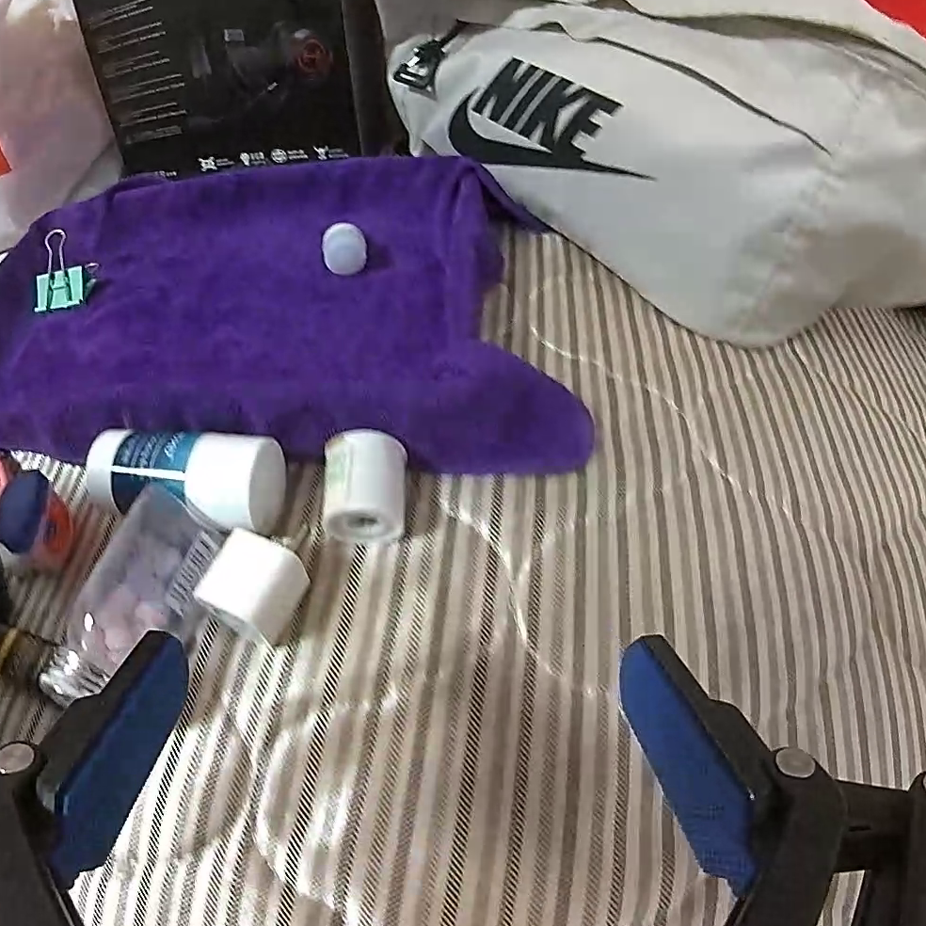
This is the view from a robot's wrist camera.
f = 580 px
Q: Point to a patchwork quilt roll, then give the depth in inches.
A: I don't see any patchwork quilt roll in this image.
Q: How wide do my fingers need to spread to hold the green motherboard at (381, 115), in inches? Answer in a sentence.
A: I can't find the green motherboard in this picture.
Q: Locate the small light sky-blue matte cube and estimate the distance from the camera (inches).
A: I'd need a view that shows the small light sky-blue matte cube, and this one doesn't.
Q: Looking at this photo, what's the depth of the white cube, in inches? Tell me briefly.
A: Roughly 7.0 inches.
